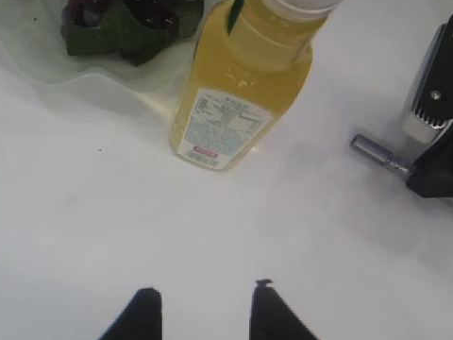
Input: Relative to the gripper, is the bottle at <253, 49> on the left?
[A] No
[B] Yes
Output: [A]
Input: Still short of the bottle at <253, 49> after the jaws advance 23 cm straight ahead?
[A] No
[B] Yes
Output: [A]
